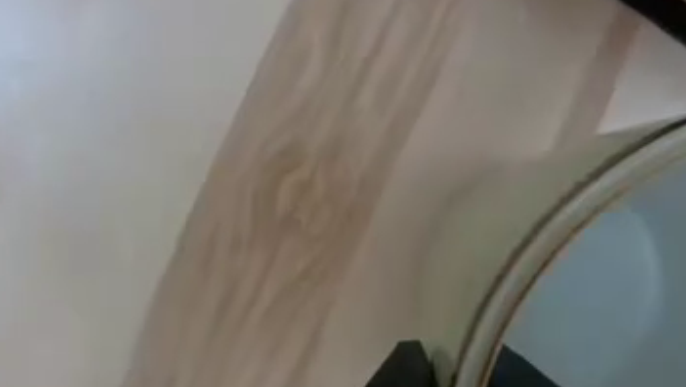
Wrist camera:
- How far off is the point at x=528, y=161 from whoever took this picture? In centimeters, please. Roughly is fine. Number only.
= 20
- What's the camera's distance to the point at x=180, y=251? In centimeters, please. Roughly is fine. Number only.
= 18
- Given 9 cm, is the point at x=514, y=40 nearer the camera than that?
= no
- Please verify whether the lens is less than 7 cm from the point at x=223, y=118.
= no
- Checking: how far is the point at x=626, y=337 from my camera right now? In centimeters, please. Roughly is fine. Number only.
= 12
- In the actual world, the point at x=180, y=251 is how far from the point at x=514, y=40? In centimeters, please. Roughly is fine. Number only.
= 12
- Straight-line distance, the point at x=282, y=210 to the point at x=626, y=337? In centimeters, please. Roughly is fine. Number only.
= 10
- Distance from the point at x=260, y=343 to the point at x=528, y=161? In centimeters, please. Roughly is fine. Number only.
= 10
